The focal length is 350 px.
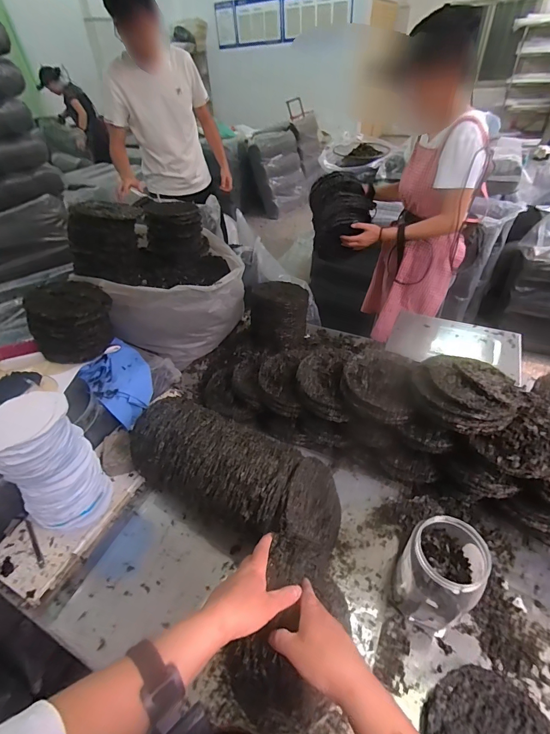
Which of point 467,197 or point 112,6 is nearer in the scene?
point 467,197

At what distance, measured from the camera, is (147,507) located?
33.10 inches

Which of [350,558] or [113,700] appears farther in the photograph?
[350,558]

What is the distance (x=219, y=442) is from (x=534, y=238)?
204.5 centimetres

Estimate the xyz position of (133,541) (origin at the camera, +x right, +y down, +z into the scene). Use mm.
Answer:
(-314, 385, 785)

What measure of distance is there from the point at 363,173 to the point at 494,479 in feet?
7.94

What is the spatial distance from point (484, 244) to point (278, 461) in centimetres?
166.0

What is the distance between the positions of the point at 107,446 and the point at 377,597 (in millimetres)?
723

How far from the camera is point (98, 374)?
1016mm

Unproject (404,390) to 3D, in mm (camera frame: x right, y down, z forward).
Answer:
(275, 49, 756)

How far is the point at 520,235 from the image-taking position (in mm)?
1941

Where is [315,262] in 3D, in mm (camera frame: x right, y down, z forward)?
(243, -626, 2100)

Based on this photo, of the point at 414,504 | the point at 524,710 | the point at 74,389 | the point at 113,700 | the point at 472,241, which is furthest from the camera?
the point at 472,241

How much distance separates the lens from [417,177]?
118.8cm

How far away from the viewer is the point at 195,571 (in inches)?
29.20

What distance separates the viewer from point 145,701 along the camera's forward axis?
326 mm

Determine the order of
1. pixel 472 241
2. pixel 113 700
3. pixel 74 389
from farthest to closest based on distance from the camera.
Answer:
pixel 472 241, pixel 74 389, pixel 113 700

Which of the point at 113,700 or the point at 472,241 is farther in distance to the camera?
the point at 472,241

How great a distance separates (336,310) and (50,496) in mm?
1834

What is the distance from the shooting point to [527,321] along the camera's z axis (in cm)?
198.1

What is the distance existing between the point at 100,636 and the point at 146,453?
0.34 m

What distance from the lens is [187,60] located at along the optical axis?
1.57 metres

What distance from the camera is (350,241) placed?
124.5 cm
